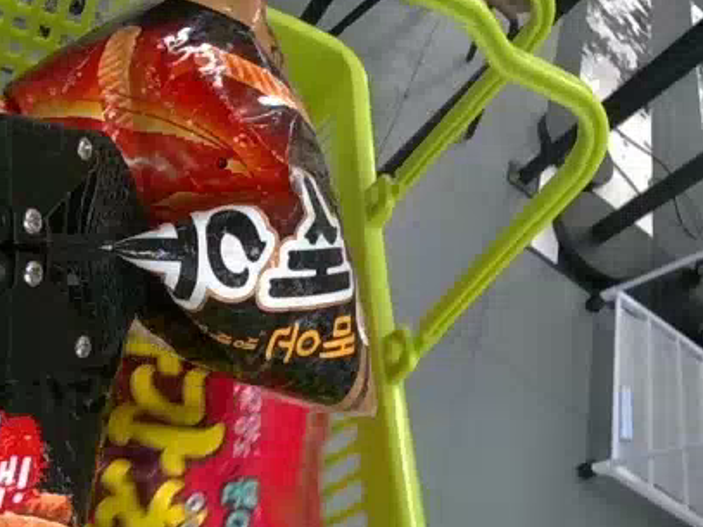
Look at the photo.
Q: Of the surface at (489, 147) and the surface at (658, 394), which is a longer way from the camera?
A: surface at (489, 147)
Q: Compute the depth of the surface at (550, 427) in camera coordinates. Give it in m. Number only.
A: 1.63
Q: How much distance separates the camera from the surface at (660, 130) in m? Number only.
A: 2.71
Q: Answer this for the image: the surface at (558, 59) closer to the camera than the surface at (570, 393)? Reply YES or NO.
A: NO
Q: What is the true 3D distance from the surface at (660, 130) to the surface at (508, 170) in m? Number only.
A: 1.07
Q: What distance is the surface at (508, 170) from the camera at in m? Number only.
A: 2.04
